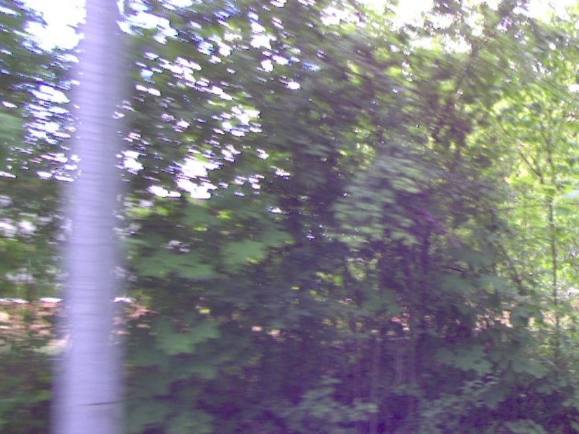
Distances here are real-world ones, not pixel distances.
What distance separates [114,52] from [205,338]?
6.21 ft

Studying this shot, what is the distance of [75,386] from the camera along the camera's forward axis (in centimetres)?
464

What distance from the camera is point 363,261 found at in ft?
16.2

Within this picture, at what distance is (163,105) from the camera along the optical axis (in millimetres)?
4017

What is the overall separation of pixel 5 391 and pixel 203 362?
4.67ft

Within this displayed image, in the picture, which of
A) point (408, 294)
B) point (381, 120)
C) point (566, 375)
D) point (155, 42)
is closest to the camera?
point (155, 42)

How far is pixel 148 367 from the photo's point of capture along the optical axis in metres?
3.41

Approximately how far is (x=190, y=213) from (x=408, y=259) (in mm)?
1454

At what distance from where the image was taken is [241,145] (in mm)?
3779

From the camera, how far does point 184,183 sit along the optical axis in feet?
13.1

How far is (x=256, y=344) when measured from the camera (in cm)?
367

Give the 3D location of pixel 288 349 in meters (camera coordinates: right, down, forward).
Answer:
(0.00, 0.75, 4.09)

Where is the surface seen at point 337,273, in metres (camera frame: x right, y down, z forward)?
(0.34, 0.38, 4.73)

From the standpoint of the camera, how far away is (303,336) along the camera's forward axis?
411 cm

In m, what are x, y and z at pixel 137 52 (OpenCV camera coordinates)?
(-0.34, -0.36, 1.67)

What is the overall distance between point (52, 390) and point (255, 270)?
5.03 ft

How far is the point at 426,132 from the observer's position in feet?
15.0

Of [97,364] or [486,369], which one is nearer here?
[97,364]

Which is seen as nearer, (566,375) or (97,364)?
(97,364)

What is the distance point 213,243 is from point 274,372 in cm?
129

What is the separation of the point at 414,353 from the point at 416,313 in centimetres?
26

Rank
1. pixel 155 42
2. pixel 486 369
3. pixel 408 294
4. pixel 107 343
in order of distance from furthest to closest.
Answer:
1. pixel 486 369
2. pixel 408 294
3. pixel 107 343
4. pixel 155 42

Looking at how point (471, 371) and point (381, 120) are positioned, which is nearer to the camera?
point (381, 120)
